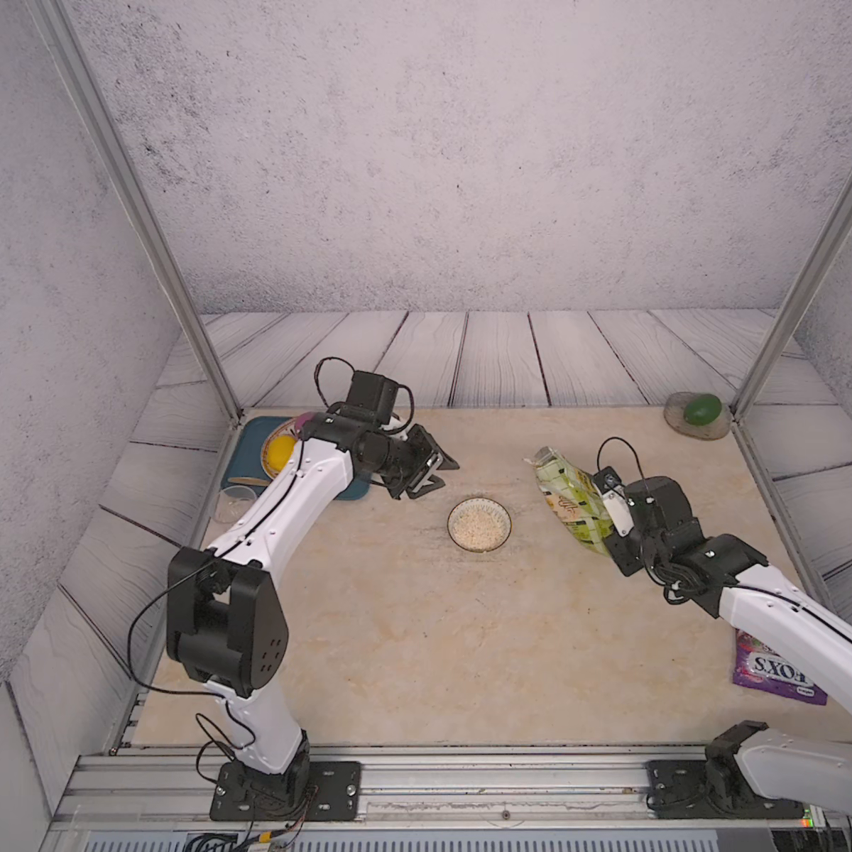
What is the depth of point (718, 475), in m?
1.116
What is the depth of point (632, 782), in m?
0.761
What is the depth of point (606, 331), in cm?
111.4
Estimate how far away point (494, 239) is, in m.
0.972
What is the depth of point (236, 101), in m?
0.802
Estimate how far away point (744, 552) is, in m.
0.579
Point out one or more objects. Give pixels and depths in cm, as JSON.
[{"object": "green toy avocado", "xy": [701, 410], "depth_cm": 117.1}, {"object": "grey stone dish", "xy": [674, 408], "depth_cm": 122.0}, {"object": "aluminium base rail", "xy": [412, 800], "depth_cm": 74.0}]
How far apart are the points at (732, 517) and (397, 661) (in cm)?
69.4
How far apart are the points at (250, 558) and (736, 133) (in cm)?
92.8
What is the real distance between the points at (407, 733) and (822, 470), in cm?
87.6
